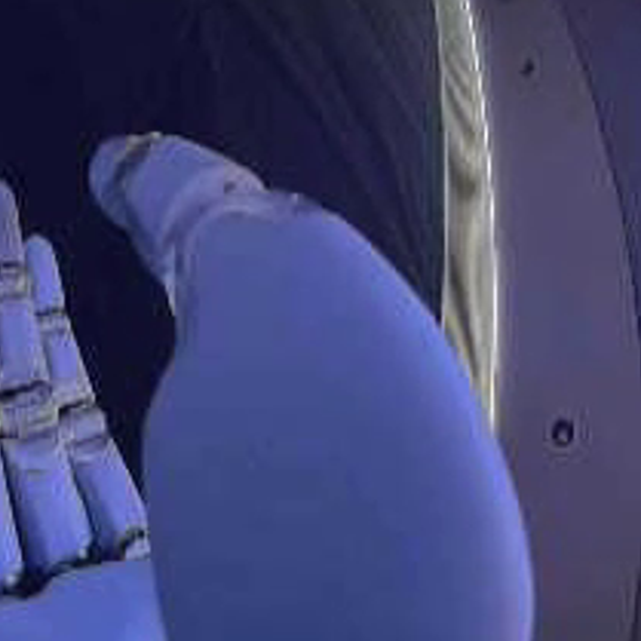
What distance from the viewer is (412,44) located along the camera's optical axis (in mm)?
1866

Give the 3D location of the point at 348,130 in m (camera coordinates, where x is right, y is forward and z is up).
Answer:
(0.098, 1.206, 0.441)

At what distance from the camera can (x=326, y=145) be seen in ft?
3.560

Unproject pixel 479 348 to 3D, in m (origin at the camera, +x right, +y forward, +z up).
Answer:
(0.699, 1.814, -0.093)

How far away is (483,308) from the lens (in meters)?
1.866

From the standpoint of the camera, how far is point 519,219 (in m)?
1.898

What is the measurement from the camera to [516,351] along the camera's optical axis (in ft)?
5.831

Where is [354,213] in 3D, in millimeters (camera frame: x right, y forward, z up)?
(102, 1202, 242)

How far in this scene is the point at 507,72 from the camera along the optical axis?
206.4 cm

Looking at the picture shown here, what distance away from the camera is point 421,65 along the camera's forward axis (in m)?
1.950

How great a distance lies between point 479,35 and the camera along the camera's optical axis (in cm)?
222.1

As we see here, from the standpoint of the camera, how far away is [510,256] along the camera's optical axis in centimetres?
189.1
